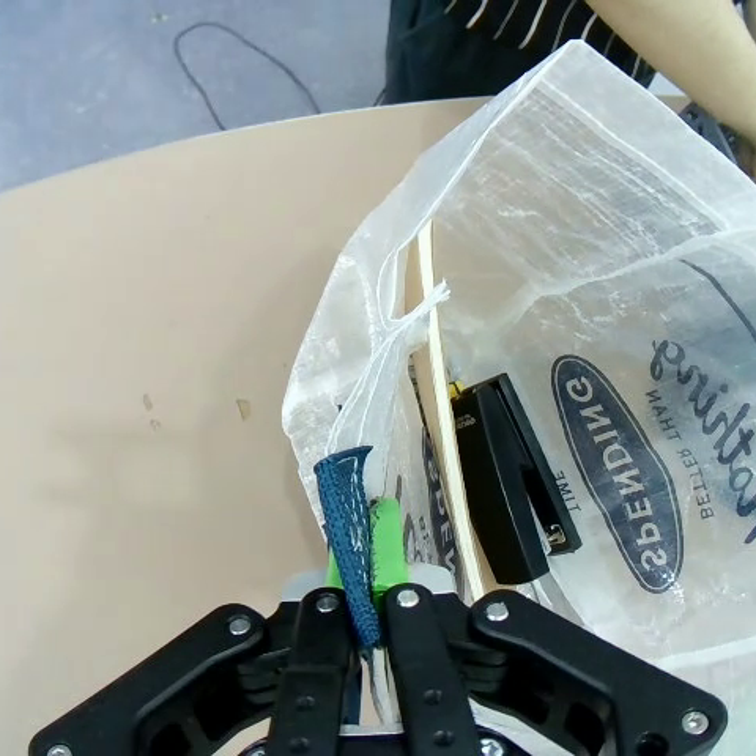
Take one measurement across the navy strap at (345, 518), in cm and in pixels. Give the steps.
Actual span ≈ 3.5 cm
Edges: (342, 453), (350, 612)
Span in pixels = √((350 − 342)² + (612 − 453)²) = 159 px
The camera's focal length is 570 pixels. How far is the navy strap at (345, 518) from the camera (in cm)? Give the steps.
Distance = focal length × actual span / span in pixels = 570 × 3.5 / 159 = 12.5 cm
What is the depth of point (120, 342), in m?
0.320
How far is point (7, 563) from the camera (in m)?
0.283
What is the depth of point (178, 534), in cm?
31.4
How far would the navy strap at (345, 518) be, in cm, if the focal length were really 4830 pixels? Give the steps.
Distance = focal length × actual span / span in pixels = 4830 × 3.5 / 159 = 106.3 cm
